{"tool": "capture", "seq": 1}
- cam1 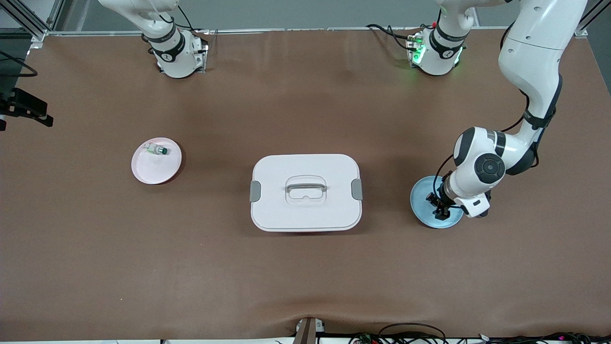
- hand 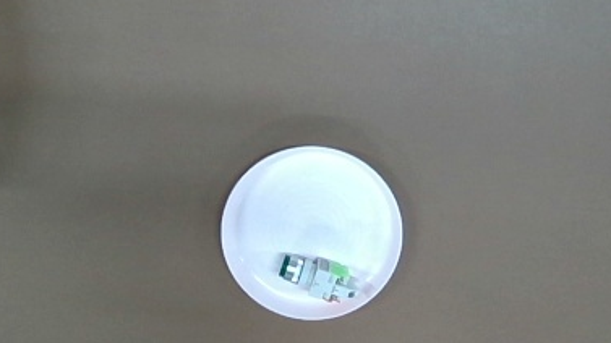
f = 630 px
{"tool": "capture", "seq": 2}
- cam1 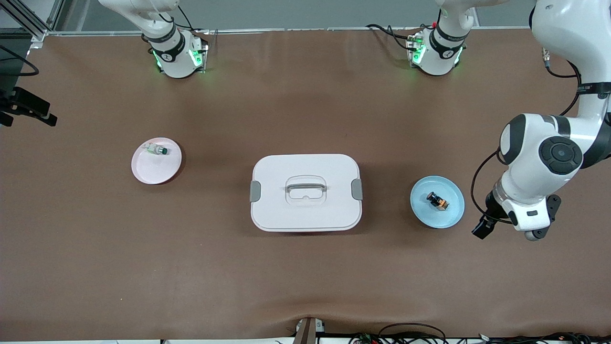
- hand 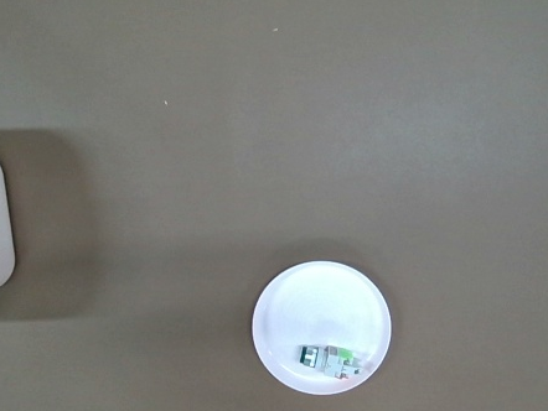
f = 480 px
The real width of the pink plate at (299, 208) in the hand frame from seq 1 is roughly 18.5 centimeters.
